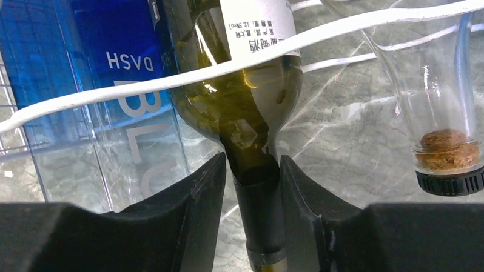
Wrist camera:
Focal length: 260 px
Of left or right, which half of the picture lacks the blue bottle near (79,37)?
right
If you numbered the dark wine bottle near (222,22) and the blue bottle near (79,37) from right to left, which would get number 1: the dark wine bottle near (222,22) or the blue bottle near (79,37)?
the dark wine bottle
